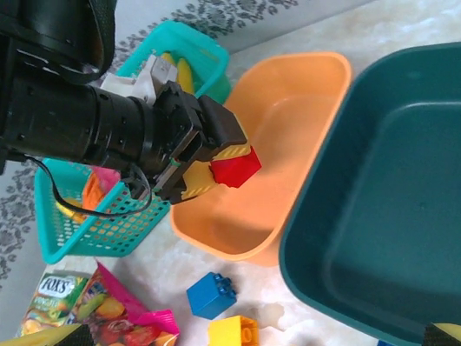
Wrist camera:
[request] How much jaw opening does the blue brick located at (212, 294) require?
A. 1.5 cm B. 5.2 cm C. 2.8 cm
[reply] B
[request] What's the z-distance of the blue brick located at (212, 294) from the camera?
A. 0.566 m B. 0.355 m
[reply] B
